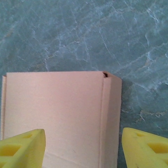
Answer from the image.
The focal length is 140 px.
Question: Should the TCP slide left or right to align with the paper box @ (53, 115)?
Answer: Left

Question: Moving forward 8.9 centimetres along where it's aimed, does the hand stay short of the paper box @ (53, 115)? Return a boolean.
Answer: False

